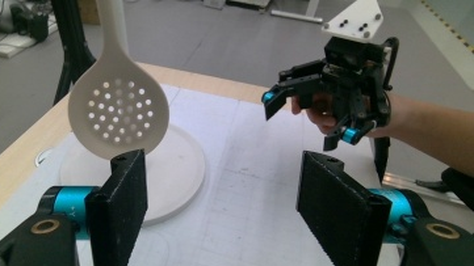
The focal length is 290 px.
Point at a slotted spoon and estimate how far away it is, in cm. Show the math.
Pixel: (117, 114)
Edge pixels: (68, 101), (141, 68)
Size in the image = √((141 − 68)² + (101 − 68)²) = 80 px
Real size ≈ 8.6 cm
Depth = focal length × real size / size in the image = 290 × 8.6 / 80 = 31.2 cm
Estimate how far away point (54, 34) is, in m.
2.135
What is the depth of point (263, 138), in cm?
49.9
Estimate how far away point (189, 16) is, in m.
2.528
